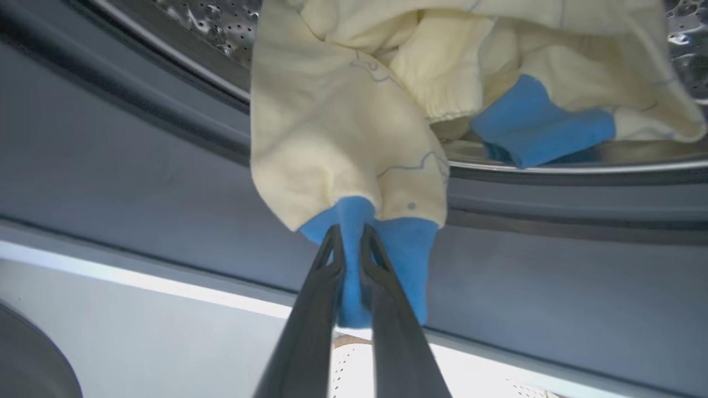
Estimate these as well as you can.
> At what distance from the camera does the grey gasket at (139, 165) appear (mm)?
105 mm.
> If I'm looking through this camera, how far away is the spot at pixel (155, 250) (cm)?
10.2 cm.
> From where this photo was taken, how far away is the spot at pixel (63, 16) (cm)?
8.8 cm.
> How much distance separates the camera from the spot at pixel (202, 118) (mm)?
129 mm.
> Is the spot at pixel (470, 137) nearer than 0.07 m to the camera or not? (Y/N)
N.
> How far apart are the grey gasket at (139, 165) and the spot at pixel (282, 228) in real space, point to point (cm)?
6.4 cm.
